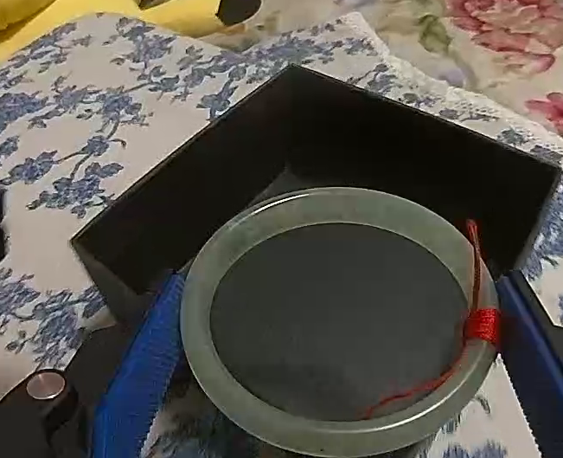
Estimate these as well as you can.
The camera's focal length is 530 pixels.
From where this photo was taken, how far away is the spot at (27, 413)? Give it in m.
around 0.075 meters
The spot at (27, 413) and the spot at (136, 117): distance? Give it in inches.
around 10.3 inches
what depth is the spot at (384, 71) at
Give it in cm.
around 66.8 centimeters
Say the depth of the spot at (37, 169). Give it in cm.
around 29.1 centimeters
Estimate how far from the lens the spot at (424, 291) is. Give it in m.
around 0.123 meters
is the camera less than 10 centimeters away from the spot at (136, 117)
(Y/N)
N
